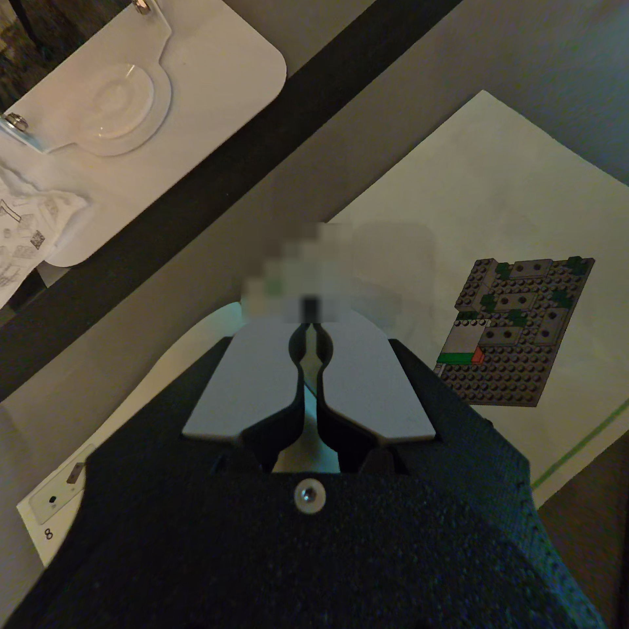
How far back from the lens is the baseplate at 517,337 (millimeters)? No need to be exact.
Around 137 mm

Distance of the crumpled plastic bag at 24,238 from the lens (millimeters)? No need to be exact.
Around 194 mm

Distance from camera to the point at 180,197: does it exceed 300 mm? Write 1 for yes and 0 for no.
0

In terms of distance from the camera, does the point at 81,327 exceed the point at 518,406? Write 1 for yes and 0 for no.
1

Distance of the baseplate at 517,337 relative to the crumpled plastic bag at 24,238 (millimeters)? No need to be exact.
Around 331 mm

